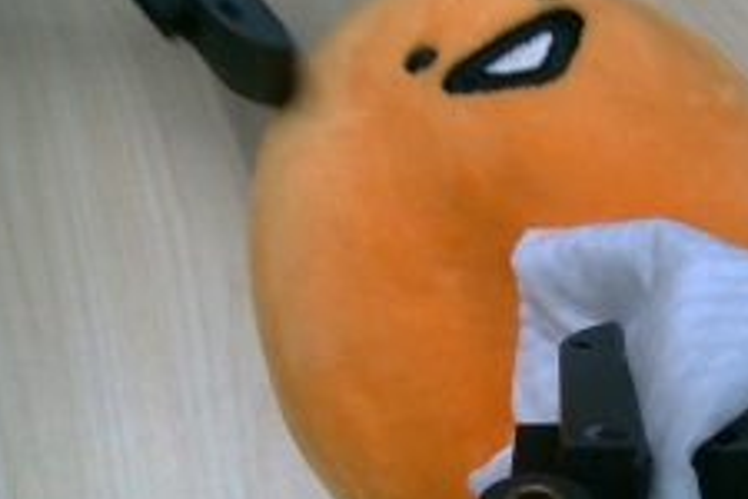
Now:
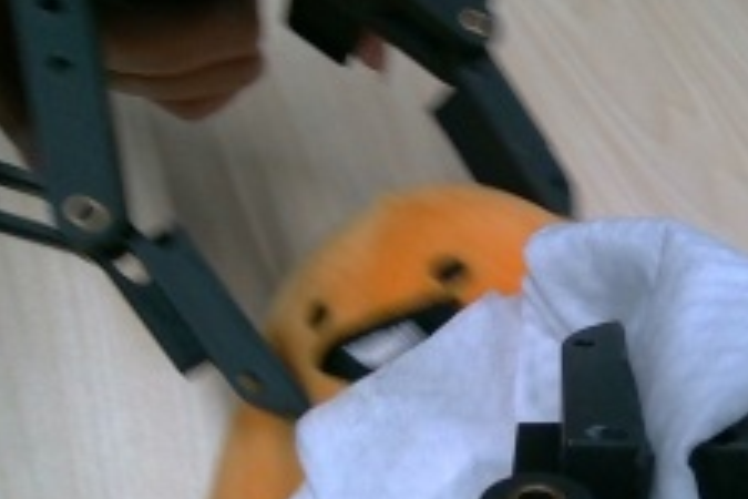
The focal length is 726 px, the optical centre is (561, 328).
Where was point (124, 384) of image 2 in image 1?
[134, 387]
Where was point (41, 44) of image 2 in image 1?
moved
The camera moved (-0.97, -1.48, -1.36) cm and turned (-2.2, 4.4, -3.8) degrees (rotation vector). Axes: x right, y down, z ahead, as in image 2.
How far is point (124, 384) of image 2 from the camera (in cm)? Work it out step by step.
In image 1: (134, 387)
Lens distortion: small
Corrected for the turn = (134, 387) rotated by (2.2, -4.4, 3.8) degrees = (54, 330)
Shift in x = 54 − 124 = -70 px
Pixels from centre = 54 − 561 = -507 px
Depth = (focal length × move right − pixels from centre × move ahead) ÷ shift = (726 × (-0.97) − (-507) × (-1.36)) ÷ (-70) = (-704.22 − 689.52) ÷ (-70) = -1393.74 ÷ (-70) = 19.9 cm
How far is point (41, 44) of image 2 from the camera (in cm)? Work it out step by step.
In image 1: it moved, so can't triangulate
Depth ≈ 11.7 cm
